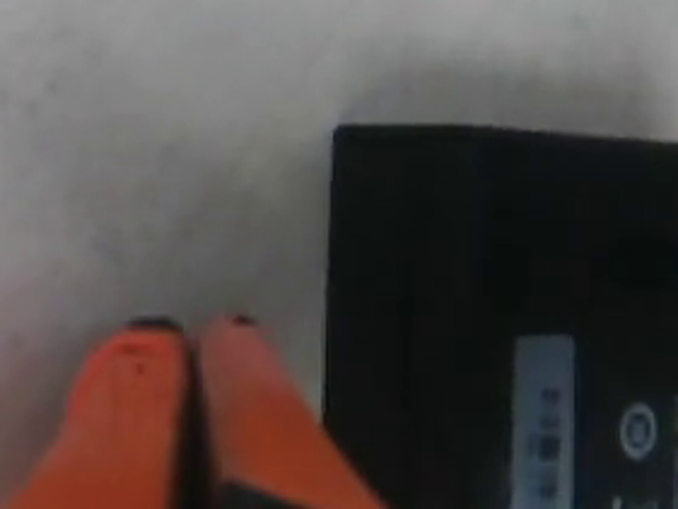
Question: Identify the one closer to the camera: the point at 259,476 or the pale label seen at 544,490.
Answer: point at 259,476

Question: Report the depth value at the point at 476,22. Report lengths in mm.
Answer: 143

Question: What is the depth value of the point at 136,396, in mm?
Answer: 99

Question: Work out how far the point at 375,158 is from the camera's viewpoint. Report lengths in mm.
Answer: 123

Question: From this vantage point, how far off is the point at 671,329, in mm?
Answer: 128

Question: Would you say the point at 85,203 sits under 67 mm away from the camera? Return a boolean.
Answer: false

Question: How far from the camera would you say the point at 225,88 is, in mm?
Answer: 121

